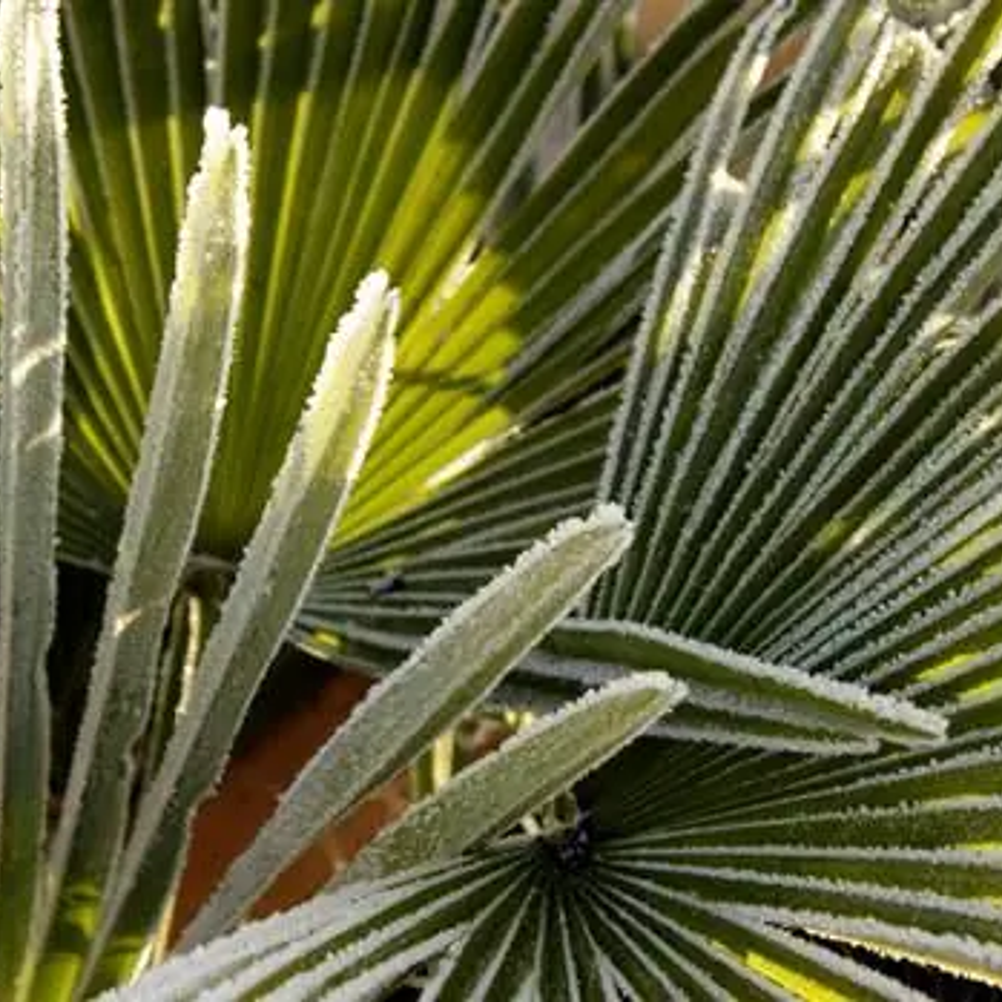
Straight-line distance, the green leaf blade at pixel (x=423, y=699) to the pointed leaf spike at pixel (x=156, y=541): 9.7 centimetres.
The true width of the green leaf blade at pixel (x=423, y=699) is 2.0 centimetres.
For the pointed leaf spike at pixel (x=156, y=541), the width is 2.0 centimetres.
